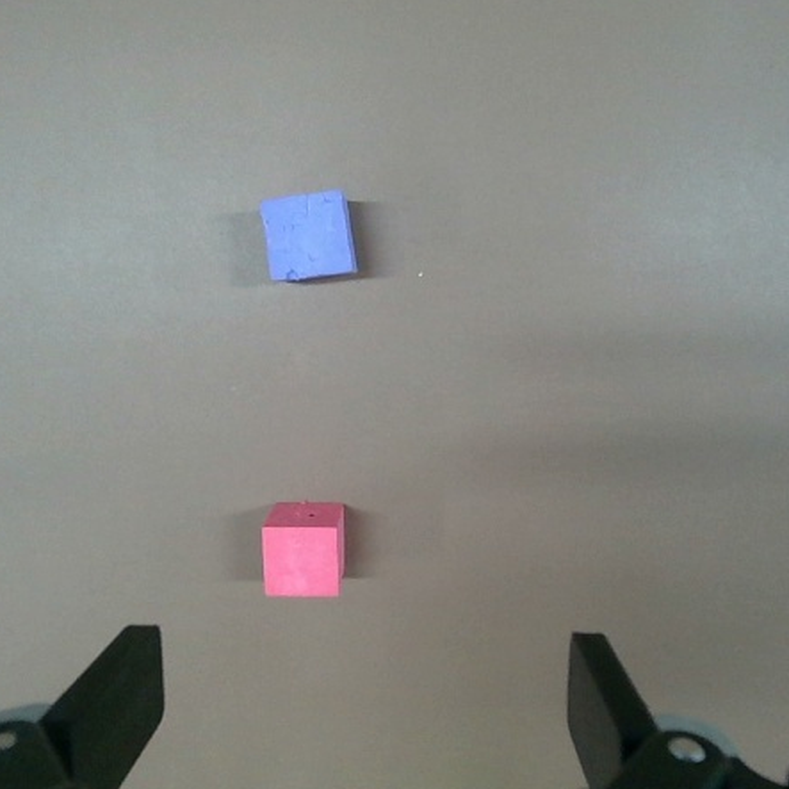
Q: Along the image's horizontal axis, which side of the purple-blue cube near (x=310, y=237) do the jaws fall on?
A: right
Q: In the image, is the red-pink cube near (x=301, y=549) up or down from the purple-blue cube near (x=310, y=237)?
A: down
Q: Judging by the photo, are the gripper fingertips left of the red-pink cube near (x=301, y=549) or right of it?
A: right
